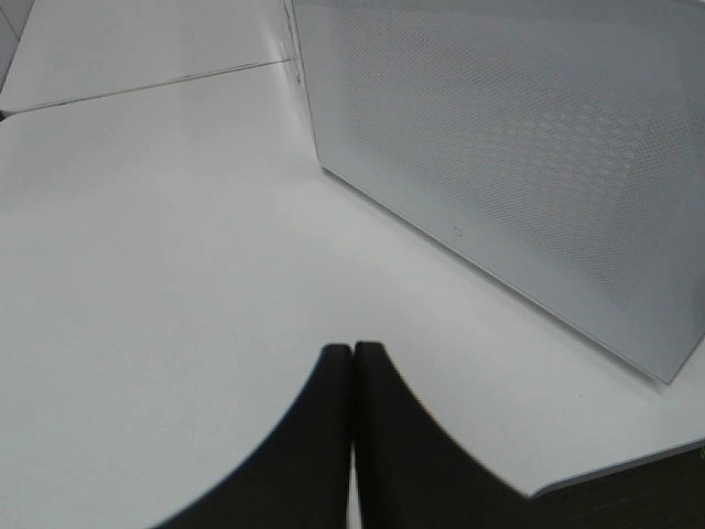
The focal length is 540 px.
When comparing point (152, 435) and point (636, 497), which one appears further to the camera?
point (152, 435)

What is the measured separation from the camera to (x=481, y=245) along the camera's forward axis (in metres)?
0.42

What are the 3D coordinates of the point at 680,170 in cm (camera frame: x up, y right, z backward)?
(3.4, 15.7, -26.2)

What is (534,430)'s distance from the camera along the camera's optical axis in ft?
1.18

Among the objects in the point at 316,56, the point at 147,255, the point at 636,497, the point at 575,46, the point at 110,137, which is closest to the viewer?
the point at 575,46

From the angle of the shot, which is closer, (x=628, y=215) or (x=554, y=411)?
(x=628, y=215)

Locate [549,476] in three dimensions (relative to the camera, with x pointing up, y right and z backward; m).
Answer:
(-0.146, 0.123, -0.340)

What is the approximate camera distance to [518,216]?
368 millimetres

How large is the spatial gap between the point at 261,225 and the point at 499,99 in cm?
26.8

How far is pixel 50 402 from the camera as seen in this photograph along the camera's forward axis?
407 mm

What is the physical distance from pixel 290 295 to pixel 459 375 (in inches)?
5.98

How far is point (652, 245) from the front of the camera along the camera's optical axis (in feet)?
0.98

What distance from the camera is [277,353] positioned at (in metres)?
0.42

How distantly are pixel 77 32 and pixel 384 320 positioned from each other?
714 mm

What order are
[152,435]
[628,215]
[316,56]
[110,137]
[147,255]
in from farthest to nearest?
[110,137] > [147,255] > [316,56] > [152,435] > [628,215]

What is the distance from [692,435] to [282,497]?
1.231ft

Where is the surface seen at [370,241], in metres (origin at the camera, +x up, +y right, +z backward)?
(-0.001, 0.018, -0.486)

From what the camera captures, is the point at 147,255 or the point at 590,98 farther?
the point at 147,255

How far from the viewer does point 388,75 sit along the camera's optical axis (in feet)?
1.27

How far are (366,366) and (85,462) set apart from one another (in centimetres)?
34.9

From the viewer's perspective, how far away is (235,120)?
0.64 meters

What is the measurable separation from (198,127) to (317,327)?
1.071 ft

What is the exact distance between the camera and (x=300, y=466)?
72mm
